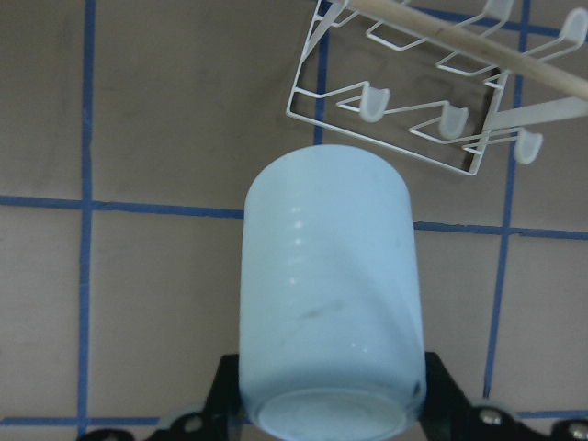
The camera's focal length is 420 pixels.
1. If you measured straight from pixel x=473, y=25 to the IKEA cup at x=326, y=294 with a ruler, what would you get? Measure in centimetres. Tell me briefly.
A straight line from pixel x=473, y=25 to the IKEA cup at x=326, y=294 would be 47.2 cm long.
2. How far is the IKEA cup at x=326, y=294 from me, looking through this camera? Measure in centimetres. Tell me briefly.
The IKEA cup at x=326, y=294 is at a depth of 12.8 cm.
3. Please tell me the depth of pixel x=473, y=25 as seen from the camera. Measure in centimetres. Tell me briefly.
The distance between the lens and pixel x=473, y=25 is 48.5 cm.
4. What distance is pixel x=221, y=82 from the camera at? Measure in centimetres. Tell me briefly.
From where the picture was taken, pixel x=221, y=82 is about 45.1 cm away.
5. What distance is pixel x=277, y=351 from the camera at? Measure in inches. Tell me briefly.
From the lens, pixel x=277, y=351 is about 4.9 in away.
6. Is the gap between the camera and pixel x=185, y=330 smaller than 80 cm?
yes
